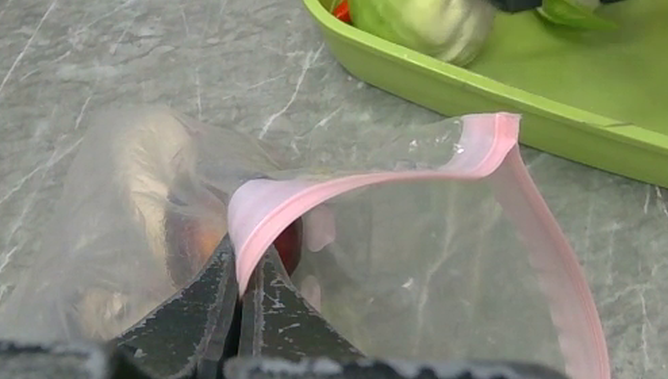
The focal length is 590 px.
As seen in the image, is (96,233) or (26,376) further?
(96,233)

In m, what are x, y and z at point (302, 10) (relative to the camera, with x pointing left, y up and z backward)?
(0.027, 0.148, -0.478)

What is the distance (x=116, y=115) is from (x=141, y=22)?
0.352 feet

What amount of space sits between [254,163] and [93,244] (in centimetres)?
12.2

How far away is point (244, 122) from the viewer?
0.433 m

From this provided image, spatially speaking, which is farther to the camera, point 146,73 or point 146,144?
point 146,73

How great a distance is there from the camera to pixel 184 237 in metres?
0.365

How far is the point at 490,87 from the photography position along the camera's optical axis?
35.4cm

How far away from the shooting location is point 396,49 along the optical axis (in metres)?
0.364

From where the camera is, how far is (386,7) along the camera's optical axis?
0.370 metres

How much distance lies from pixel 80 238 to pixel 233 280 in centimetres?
30.2

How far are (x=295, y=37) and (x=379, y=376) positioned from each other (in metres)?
0.454

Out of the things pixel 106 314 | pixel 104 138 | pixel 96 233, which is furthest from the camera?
pixel 104 138

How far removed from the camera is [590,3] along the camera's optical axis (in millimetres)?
455

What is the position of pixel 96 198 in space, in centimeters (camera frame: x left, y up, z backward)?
(16.0, -0.6, -38.0)

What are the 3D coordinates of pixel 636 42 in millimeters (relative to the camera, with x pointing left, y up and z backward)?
(-229, 112, -465)

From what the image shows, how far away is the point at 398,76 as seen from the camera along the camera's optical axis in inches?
15.58

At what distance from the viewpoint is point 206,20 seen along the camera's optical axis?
18.60 inches

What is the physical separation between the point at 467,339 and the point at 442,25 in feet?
0.645

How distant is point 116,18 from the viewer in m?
0.472

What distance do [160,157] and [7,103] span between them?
0.154 metres

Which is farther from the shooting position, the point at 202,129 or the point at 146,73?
the point at 146,73

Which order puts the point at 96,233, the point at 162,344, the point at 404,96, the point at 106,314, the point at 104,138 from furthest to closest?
1. the point at 404,96
2. the point at 104,138
3. the point at 96,233
4. the point at 106,314
5. the point at 162,344
